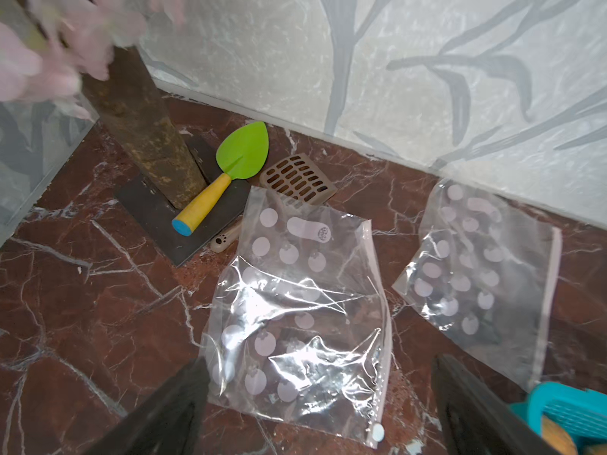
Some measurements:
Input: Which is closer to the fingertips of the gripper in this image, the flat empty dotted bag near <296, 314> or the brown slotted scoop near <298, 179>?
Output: flat empty dotted bag
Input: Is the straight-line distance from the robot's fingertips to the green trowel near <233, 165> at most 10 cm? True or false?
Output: false
